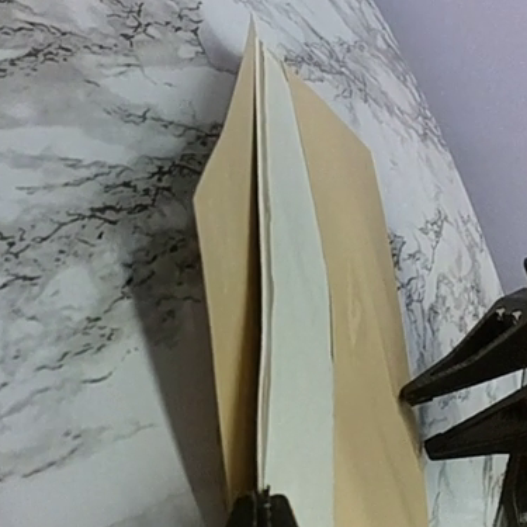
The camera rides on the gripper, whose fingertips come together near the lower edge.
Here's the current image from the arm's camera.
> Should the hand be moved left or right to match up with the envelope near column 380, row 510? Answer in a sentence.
Horizontally, the envelope near column 380, row 510 is offset from the gripper to the right.
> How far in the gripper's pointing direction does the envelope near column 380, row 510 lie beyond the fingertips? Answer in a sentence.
Along where the gripper points, the separation between its tips and the envelope near column 380, row 510 is 4.8 centimeters.
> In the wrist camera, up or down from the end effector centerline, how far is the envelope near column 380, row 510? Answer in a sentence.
According to the wrist camera, the envelope near column 380, row 510 sits relative to the claw's center line at 6.8 centimeters down.
